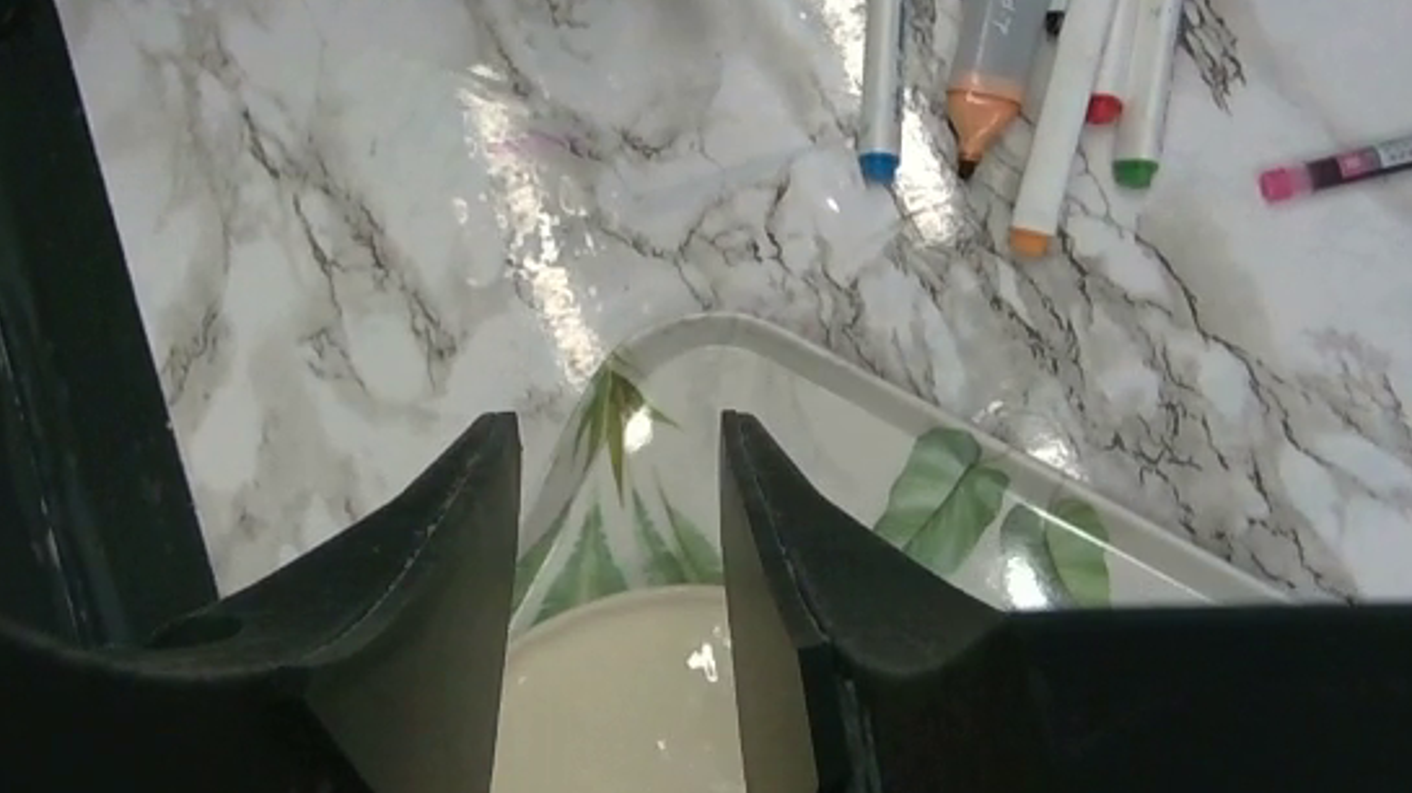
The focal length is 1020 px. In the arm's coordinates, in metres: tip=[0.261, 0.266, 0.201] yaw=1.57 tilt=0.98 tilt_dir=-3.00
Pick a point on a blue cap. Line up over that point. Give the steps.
Blue cap: pixel (879, 167)
Going straight down, the gripper lands at: (763, 417)
Error right in the image ≈ 0.039 m
Error up in the image ≈ 0.078 m
Image right, in the arm's axes = (cos(yaw), sin(yaw)) = (cos(1.57), sin(1.57)) = (0.001, 1.000)
Image up, in the arm's axes = (-sin(yaw), cos(yaw)) = (-1.000, 0.001)
Move = error right * image right + error up * image up = 0.039 * (0.001, 1.000) + 0.078 * (-1.000, 0.001) = (-0.078, 0.039) m
Goal = tip + move = (0.261, 0.266) + (-0.078, 0.039) = (0.183, 0.305) m
Distance to move = sqrt((-0.078)^2 + 0.039^2) = 0.087 m
Lined up to begin with (within 0.02 m)? 0.087 >= 0.02, so no
